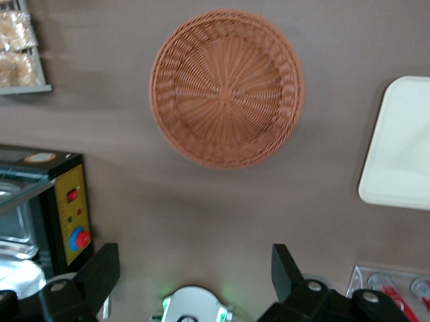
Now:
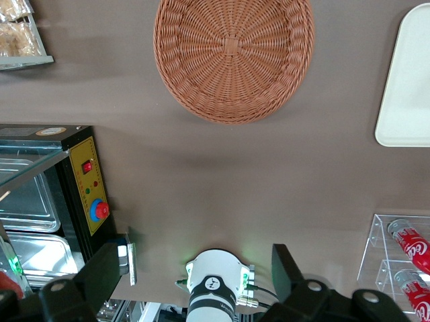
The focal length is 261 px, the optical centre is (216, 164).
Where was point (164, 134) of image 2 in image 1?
[153, 169]
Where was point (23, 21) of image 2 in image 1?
[27, 52]
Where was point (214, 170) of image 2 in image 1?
[199, 209]
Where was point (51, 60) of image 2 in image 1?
[49, 88]
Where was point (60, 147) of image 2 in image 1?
[46, 176]
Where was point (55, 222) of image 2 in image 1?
[32, 247]
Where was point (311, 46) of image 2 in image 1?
[300, 104]
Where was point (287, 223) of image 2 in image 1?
[268, 267]
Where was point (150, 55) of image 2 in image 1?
[146, 94]
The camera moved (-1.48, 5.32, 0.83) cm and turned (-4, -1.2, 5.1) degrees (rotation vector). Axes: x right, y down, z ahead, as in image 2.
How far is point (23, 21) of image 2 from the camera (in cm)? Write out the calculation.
Same point in image 1: (27, 52)
Lens distortion: small
Corrected for the turn = (27, 52) rotated by (4, 1.2, -5.1) degrees = (20, 49)
Disparity in y = 49 - 21 = 28 px
Pixels from centre = 49 - 164 = -115 px
Depth = (focal length · move down - pixels from centre · move ahead) / disparity = (261 · 5.32 - (-115) · 0.83) / 28 = (1388.52 - (-95.45)) / 28 = 1483.97 / 28 = 53.0 cm
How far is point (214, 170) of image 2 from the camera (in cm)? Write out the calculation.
Same point in image 1: (199, 209)
Lens distortion: small
Corrected for the turn = (199, 209) rotated by (4, 1.2, -5.1) degrees = (208, 191)
Disparity in y = 191 - 170 = 21 px
Pixels from centre = 191 - 164 = 27 px
Depth = (focal length · move down - pixels from centre · move ahead) / disparity = (261 · 5.32 - 27 · 0.83) / 21 = (1388.52 - 22.41) / 21 = 1366.11 / 21 = 65.1 cm
